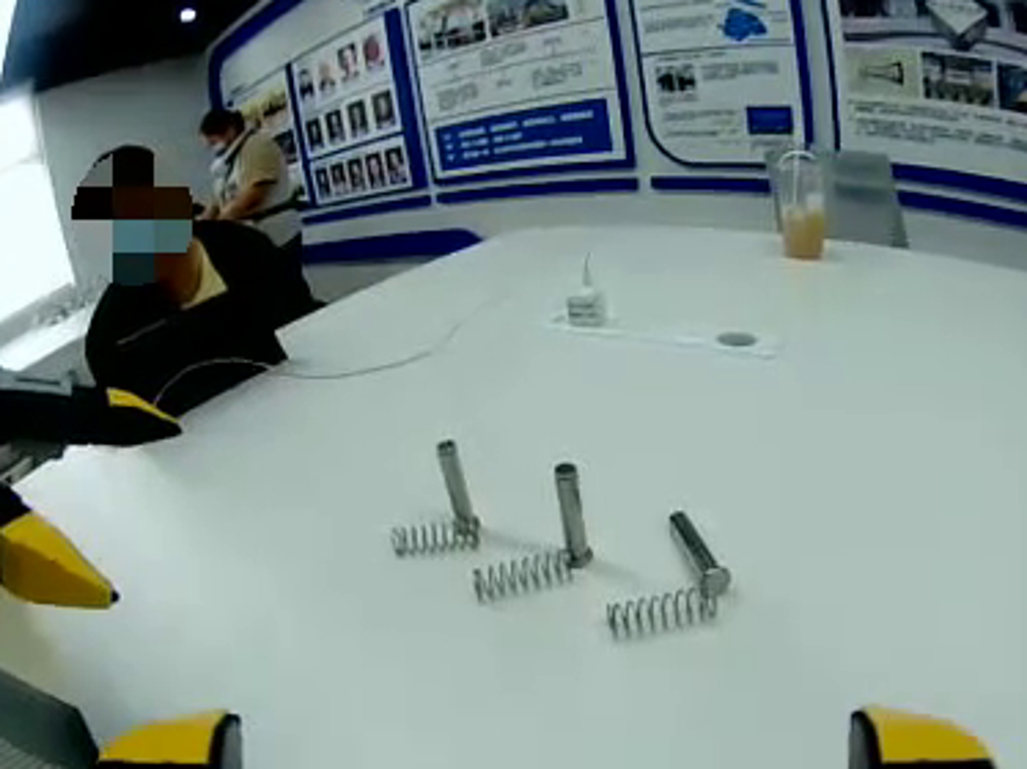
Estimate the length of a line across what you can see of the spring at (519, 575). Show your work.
True size ≈ 5.3 cm
Edges: (474, 587), (569, 563)
Size in the image = √((569 - 474)² + (587 - 563)²) = 98 px
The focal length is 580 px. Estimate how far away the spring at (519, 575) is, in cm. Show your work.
Distance from the camera = focal length · true size / size in the image = 580 · 5.3 / 98 = 31.4 cm
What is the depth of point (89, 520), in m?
0.411
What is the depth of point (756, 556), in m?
0.290
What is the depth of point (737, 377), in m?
0.479
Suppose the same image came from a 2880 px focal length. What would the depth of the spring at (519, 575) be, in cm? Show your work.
Distance from the camera = focal length · true size / size in the image = 2880 · 5.3 / 98 = 155.8 cm
